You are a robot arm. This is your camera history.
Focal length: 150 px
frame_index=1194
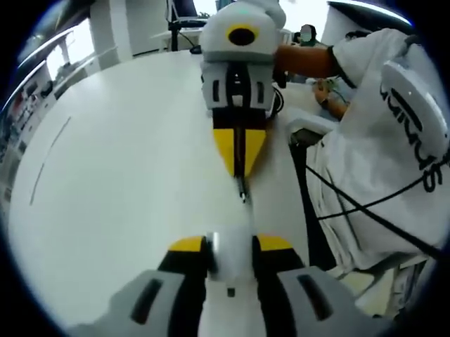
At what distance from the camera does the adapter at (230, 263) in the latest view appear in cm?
8.9 cm

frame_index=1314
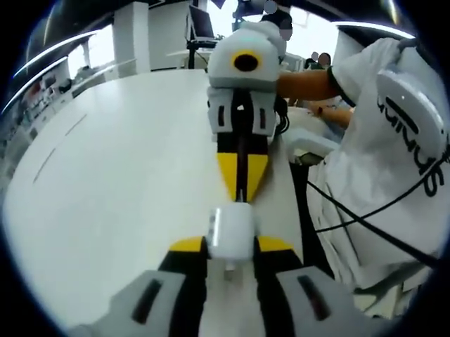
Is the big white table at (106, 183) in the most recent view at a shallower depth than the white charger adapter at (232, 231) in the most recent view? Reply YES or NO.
NO

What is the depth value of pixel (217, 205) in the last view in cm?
15.4 cm

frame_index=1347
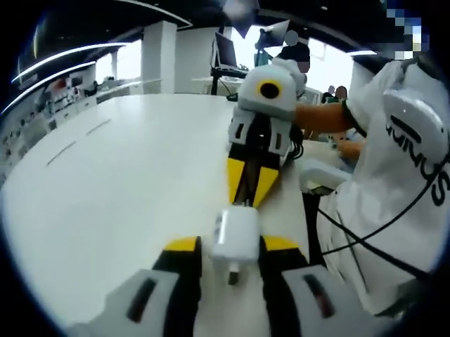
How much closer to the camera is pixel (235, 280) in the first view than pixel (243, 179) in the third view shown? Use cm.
8.2 cm

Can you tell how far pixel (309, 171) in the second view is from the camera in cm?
37.3 cm

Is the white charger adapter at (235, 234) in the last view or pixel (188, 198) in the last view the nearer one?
the white charger adapter at (235, 234) in the last view

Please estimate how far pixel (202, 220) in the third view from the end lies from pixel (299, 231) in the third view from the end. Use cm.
10.5 cm

